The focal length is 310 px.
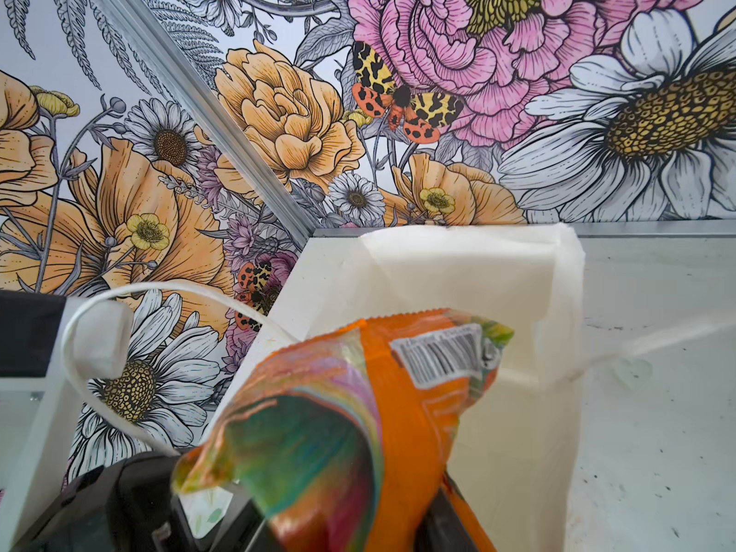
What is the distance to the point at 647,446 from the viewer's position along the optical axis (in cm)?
29.2

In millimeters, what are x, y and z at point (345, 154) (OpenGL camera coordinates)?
(-42, 197, -551)

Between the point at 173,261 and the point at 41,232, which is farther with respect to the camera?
the point at 173,261

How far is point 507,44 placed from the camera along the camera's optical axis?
13.35 inches

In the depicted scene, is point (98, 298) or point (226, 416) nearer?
point (226, 416)

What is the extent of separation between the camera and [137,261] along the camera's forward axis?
0.502 metres

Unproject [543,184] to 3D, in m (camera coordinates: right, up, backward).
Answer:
(0.245, 0.119, -0.447)

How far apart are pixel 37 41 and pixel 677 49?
715 mm

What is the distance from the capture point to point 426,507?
0.064 m

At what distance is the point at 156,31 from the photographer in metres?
0.490

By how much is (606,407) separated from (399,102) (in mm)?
420

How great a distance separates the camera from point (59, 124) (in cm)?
42.1

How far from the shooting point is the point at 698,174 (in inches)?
14.34

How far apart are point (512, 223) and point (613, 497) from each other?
0.364 meters

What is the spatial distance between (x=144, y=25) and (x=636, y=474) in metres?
0.814

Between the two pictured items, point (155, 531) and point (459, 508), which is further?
point (155, 531)

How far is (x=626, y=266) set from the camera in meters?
0.392
